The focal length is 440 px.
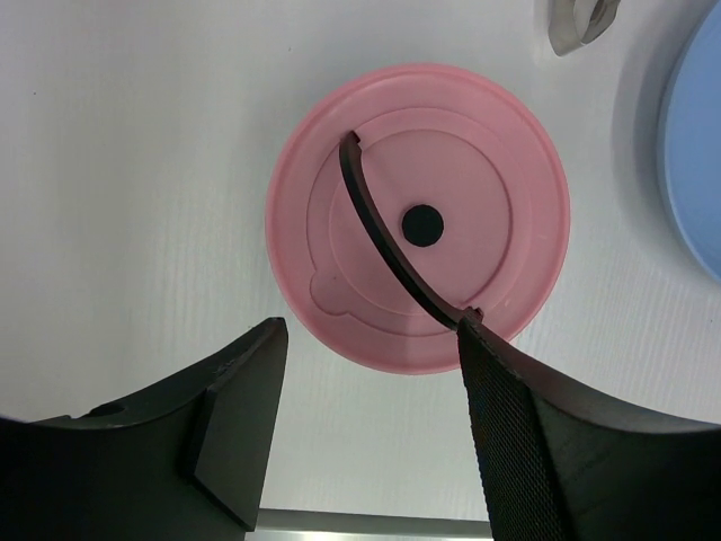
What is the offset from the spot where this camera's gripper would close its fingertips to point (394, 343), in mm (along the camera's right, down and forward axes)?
(11, 11, 38)

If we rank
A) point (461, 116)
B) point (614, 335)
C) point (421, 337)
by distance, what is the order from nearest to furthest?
point (461, 116), point (421, 337), point (614, 335)

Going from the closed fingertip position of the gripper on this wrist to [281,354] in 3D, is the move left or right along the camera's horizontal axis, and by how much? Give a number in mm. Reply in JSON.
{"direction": "left", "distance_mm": 29}

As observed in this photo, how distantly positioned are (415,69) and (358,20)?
8.7 cm

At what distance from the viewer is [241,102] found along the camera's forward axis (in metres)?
0.23

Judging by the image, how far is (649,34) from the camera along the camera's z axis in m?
0.23

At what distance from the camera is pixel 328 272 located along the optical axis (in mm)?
183

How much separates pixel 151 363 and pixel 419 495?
184mm

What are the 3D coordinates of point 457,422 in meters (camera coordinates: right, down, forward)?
(0.056, 0.093, 0.270)

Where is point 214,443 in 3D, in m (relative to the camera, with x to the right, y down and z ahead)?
(-0.030, 0.034, 0.086)

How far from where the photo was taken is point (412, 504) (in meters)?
0.28

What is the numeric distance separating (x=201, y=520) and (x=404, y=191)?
0.13m

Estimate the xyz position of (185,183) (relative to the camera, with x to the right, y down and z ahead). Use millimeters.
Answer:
(-98, -48, 237)

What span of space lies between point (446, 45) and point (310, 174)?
0.12 metres

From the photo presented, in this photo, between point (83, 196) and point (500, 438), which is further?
point (83, 196)

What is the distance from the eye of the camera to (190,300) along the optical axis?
24.8 cm

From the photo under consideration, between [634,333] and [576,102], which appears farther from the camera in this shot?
[634,333]

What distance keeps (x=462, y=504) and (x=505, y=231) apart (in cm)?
19.6

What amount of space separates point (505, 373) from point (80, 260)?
240 mm

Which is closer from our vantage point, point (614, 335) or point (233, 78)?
point (233, 78)

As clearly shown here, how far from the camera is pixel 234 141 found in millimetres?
234

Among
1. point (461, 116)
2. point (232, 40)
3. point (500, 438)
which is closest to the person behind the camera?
point (500, 438)

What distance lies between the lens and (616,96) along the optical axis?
0.782 ft

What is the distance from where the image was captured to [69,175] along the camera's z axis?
0.23 metres

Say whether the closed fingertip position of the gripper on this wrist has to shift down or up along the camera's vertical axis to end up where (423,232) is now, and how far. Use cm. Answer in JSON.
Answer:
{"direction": "up", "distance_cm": 3.4}

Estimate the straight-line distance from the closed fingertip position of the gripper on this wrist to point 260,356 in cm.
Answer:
4.2

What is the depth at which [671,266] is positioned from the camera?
0.844 feet
